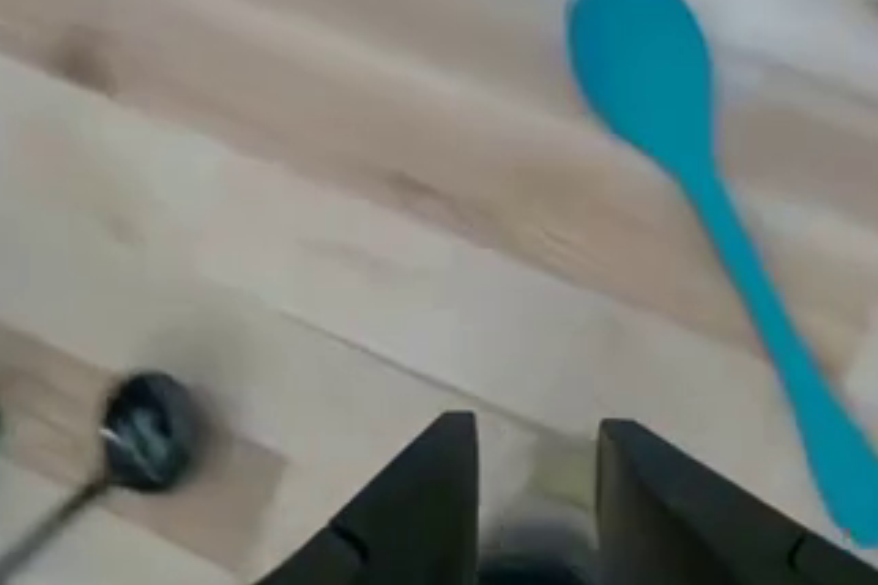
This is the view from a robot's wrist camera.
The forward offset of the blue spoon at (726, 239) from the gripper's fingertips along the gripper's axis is 14.6 centimetres.
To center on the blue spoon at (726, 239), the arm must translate right.
